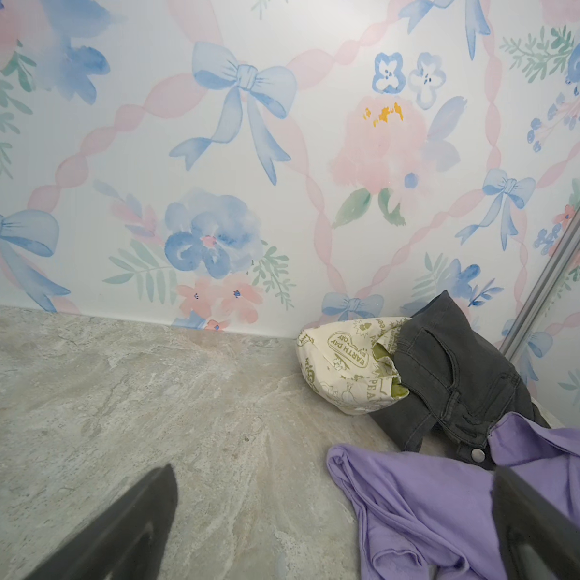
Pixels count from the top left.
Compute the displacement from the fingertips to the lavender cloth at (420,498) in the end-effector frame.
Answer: Looks like 0.098 metres right, 0.247 metres down and 0.158 metres forward.
